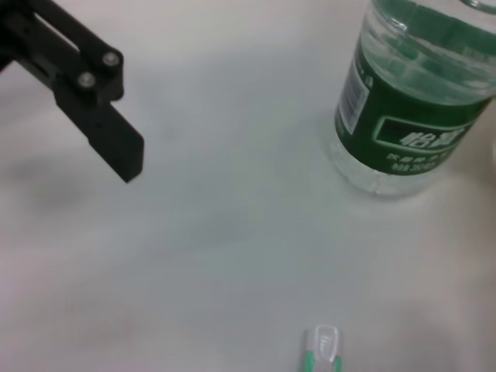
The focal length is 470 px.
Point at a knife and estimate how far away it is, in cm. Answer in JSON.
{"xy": [322, 349], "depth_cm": 19.6}
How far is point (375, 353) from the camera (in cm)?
20.6
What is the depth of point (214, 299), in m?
0.21
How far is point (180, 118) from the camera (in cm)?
26.0
